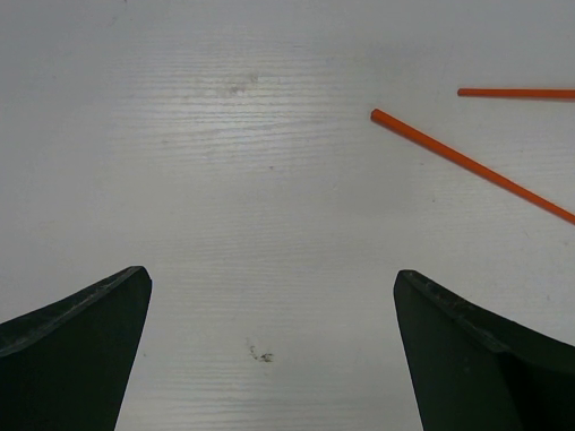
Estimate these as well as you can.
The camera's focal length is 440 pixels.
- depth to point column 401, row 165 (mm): 300
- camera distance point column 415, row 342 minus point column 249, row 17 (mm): -179
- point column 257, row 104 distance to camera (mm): 305
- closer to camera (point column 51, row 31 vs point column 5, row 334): point column 5, row 334
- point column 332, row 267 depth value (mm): 299
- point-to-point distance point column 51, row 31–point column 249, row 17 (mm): 140
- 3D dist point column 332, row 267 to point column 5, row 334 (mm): 230
